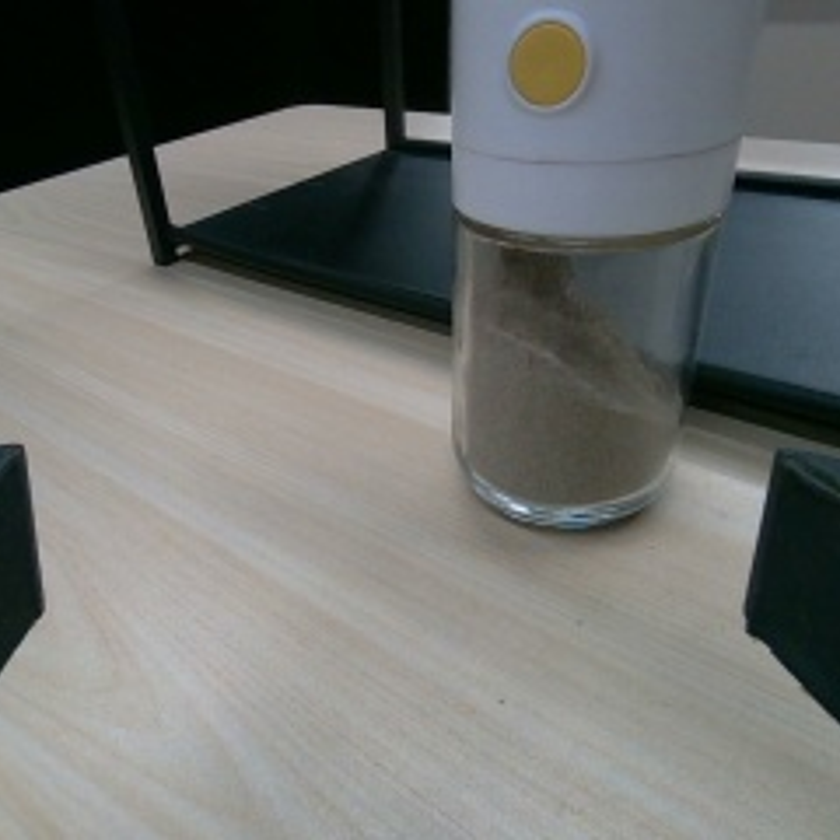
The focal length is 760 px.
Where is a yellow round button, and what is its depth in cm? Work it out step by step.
Location: (551, 57)
Endpoints: (512, 64), (586, 64)
Size in pixels = 586 − 512 = 74 px
Real size ≈ 1.3 cm
Distance = focal length × real size / size in pixels = 760 × 1.3 / 74 = 13.4 cm
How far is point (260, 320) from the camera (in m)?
0.312
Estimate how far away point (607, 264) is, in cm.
15.1
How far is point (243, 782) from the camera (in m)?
0.140
